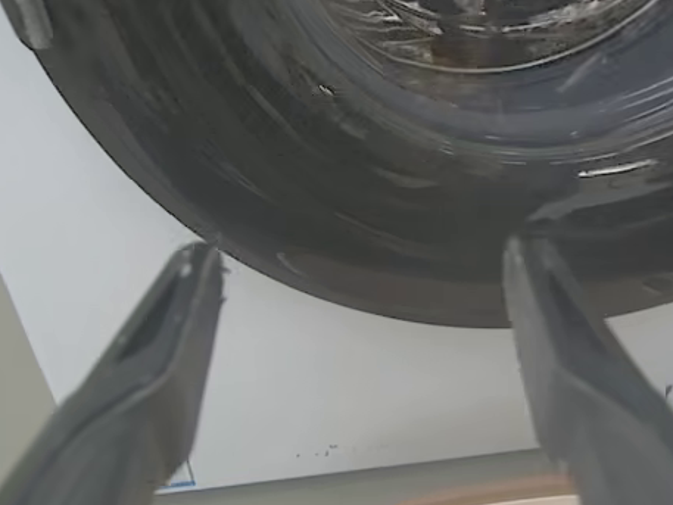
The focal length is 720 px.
Which one is deeper in the image, the point at (208, 11) or the point at (19, 248)?
(A) the point at (208, 11)
(B) the point at (19, 248)
=> (B) the point at (19, 248)
Along the viewing direction, how far away is the point at (382, 55)?
(A) 20.0 cm
(B) 37.4 cm
(C) 69.9 cm
=> (B) 37.4 cm
What's the range from the camera to the point at (323, 37)?
(A) 65.2 cm
(B) 18.8 cm
(C) 121.4 cm
(D) 35.0 cm
=> (D) 35.0 cm
